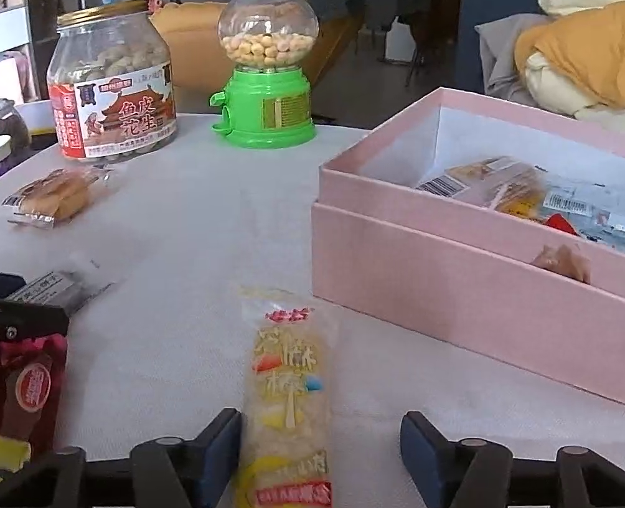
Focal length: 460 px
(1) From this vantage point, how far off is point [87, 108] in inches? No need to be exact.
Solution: Around 14 in.
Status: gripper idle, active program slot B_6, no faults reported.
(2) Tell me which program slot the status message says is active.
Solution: The active program slot is B_6.
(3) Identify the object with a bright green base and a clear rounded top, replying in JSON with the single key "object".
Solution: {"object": "gumball-style dispenser"}
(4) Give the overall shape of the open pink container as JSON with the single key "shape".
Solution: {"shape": "rectangular box"}
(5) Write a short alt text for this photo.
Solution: Packaged snacks, a jar, a small dispenser and an open box sit on a pale tabletop in front of a gripper.
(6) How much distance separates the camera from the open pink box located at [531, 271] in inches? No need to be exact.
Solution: 6 in.
